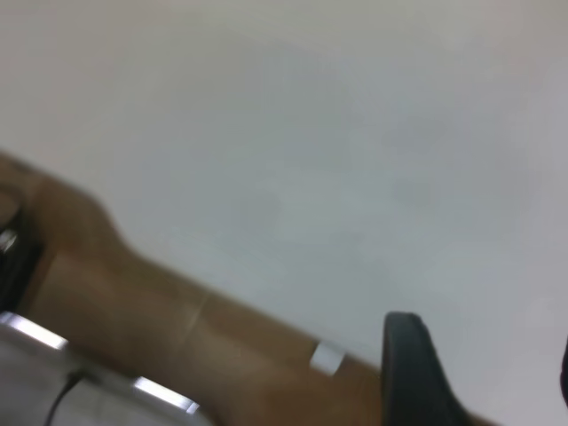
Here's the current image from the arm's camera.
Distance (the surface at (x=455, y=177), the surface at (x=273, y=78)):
16.4 cm
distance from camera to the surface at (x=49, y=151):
41.2 cm
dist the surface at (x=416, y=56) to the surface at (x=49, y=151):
29.9 cm
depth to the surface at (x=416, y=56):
44.4 cm
